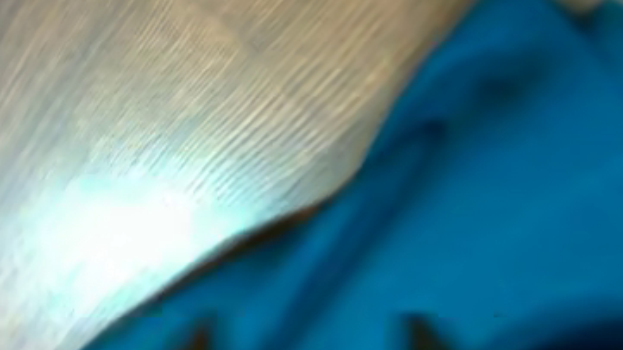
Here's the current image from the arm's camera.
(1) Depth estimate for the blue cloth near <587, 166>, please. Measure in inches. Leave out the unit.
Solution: 7.6
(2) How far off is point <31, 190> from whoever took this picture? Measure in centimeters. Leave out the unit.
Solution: 28.7
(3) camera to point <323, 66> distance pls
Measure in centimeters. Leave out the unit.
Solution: 22.4
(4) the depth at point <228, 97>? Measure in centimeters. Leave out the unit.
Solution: 24.1
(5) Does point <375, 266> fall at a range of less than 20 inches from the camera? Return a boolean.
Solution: true
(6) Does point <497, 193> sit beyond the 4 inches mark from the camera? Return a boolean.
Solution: true
